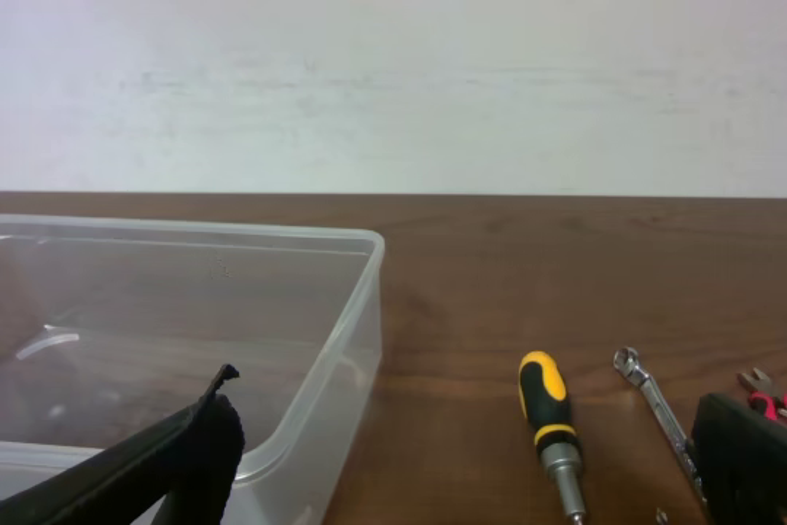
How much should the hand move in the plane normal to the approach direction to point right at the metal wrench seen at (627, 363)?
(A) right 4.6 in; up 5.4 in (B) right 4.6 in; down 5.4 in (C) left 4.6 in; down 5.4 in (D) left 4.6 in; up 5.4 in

B

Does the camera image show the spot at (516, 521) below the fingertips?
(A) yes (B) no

A

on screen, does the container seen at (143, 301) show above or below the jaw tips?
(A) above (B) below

A

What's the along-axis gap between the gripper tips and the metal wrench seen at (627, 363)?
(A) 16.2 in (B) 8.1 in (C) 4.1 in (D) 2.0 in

B

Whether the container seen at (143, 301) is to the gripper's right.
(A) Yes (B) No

B

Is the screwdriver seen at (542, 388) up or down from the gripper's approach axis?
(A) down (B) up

A

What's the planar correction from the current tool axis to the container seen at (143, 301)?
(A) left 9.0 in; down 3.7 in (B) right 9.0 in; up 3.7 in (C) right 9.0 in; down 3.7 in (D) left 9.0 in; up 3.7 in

A

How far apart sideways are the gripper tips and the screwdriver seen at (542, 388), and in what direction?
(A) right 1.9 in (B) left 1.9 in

A

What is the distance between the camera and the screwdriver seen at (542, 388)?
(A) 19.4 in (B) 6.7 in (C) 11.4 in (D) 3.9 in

C

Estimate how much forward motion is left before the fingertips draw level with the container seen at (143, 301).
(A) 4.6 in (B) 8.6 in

B

